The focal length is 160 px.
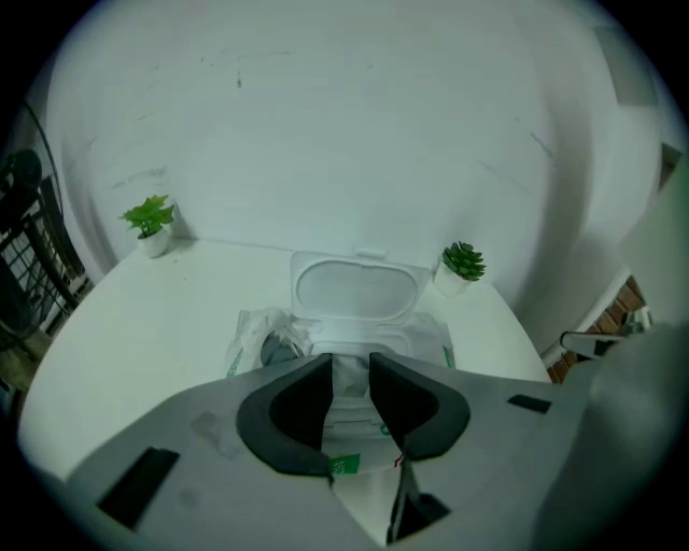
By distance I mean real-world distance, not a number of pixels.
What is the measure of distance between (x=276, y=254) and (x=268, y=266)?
0.102 ft

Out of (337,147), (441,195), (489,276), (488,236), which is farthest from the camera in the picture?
(489,276)

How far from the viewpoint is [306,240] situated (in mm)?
250

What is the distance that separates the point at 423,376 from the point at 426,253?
0.24 m

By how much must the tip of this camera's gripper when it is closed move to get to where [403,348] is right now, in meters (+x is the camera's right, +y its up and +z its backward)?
(0.033, 0.000, 0.000)

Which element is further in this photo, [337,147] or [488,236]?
[488,236]

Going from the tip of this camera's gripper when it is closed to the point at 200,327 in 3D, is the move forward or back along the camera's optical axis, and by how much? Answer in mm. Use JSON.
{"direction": "forward", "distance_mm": 20}

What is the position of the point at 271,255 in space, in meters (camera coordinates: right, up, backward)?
(-0.119, 0.031, -0.242)

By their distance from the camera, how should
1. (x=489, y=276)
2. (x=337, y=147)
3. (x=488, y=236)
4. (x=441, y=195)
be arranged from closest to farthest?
(x=337, y=147) → (x=441, y=195) → (x=488, y=236) → (x=489, y=276)

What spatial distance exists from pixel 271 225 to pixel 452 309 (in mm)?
305

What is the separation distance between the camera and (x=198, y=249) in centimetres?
22.1

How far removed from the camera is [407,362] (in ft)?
0.29

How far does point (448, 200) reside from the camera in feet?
0.68

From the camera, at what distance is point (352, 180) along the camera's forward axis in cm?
19.6

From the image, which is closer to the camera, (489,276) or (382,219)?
(382,219)

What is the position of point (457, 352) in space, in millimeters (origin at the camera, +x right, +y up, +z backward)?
(130, -92, -161)

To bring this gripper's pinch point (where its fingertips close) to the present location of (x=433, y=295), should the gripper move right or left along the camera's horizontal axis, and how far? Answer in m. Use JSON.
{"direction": "right", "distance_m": 0.126}

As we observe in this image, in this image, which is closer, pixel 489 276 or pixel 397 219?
pixel 397 219

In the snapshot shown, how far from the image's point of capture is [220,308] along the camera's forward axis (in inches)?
6.07

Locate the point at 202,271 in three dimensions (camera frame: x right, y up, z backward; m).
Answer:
(-0.206, 0.005, -0.188)

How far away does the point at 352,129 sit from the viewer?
157 mm

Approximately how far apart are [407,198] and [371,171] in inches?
2.46

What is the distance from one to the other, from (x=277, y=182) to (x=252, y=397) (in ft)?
0.77

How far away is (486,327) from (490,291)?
135 mm

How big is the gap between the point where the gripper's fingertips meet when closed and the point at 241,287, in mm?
163

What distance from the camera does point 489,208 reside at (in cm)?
20.7

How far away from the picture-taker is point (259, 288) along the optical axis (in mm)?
188
